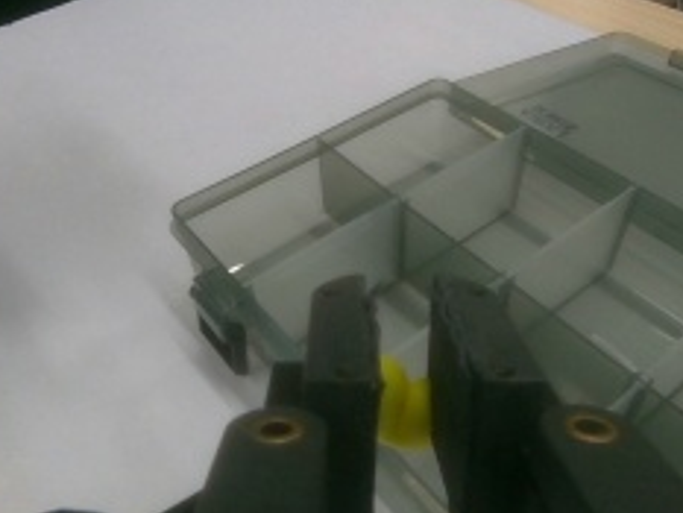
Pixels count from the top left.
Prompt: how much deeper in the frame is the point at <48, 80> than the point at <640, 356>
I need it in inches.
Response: It's 6.2 inches deeper.

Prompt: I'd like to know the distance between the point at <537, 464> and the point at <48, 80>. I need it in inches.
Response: They're about 15.0 inches apart.

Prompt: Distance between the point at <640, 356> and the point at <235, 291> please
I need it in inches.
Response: Close to 5.5 inches.

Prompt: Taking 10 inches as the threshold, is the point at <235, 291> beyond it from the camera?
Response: Nope.

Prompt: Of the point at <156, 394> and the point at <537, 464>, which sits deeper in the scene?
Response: The point at <156, 394>, it's more distant.

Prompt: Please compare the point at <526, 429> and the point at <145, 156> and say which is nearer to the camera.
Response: The point at <526, 429> is closer to the camera.

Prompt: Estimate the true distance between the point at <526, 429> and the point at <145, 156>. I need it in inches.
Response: Roughly 11.1 inches in a straight line.

